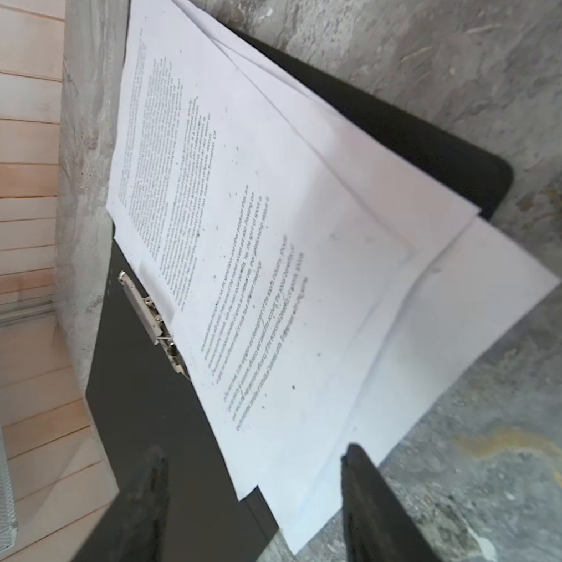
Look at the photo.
Question: Which way is the silver metal clip, left or right of the gripper jaws?
1. right
2. left
Answer: 2

Question: After a 50 cm push forward along its pointing axis, is the end effector still shy of the silver metal clip?
1. No
2. Yes
Answer: 1

